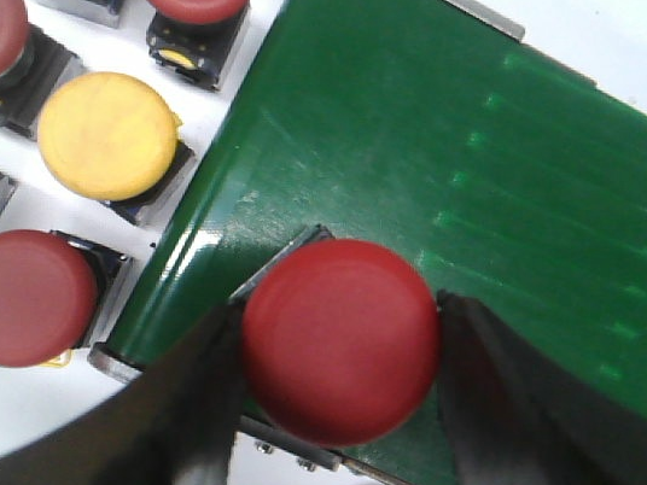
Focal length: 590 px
Range to the spot at (x=91, y=463) in millimetres? No need to be exact. Digits only. Answer: 67
From where this photo was taken, how far away is the spot at (x=62, y=200) in millimetres? No need to be exact. Digits only. Answer: 243
If I'm looking through this camera, how far away is the spot at (x=6, y=204) in millimetres? No need to be exact. Digits only. Answer: 240
How far is the spot at (x=356, y=355) from me, looking through this camera in millimetres? No need to be exact. Digits only. Answer: 116
which one is more distant the spot at (x=331, y=438) or the spot at (x=116, y=193) Answer: spot at (x=116, y=193)
how far away is the spot at (x=470, y=70) from the camera in this shot
[millimetres] No need to be exact. Digits only. Answer: 199
